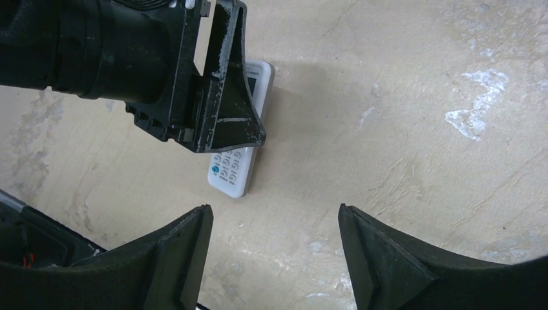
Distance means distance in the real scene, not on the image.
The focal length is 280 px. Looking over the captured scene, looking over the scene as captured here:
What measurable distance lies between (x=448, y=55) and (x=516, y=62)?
0.162 ft

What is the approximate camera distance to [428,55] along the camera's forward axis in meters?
0.248

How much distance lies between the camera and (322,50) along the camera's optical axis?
0.283 metres

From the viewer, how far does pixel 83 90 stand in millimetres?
154

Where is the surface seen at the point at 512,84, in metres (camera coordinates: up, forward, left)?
(0.060, 0.223, -0.188)

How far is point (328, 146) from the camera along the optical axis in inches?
10.61

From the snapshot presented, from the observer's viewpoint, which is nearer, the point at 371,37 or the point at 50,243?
the point at 371,37

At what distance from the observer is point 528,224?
0.209 metres

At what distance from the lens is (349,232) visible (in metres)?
0.134

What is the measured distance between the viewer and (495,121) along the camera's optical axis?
224mm

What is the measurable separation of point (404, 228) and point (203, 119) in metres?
0.187

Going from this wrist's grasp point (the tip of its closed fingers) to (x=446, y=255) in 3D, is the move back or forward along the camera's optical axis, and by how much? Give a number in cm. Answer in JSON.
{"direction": "back", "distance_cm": 6.8}

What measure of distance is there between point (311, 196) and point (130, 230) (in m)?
0.233

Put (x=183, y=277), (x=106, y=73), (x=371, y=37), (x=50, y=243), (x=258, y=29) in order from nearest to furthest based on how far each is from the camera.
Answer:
(x=183, y=277) < (x=106, y=73) < (x=371, y=37) < (x=258, y=29) < (x=50, y=243)

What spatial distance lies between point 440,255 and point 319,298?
0.666 ft

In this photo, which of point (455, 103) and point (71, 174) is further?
point (71, 174)

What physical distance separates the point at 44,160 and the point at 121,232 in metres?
0.192

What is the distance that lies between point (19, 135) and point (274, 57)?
0.442 meters

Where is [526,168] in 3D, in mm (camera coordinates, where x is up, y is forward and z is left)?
(-8, 214, -191)

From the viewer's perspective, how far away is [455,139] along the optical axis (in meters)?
0.233

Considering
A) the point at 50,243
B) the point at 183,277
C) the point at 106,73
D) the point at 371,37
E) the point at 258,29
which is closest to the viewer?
the point at 183,277

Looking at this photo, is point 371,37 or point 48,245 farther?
point 48,245

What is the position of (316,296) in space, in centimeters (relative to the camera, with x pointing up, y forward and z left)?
(-12.7, 25.7, -3.5)

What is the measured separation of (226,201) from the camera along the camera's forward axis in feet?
0.988

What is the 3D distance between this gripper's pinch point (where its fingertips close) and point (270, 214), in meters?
0.137

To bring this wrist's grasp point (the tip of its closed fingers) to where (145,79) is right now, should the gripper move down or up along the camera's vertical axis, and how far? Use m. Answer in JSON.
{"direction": "up", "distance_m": 0.074}

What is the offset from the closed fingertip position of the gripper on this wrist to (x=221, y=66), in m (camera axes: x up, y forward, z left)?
(0.085, 0.030, 0.035)
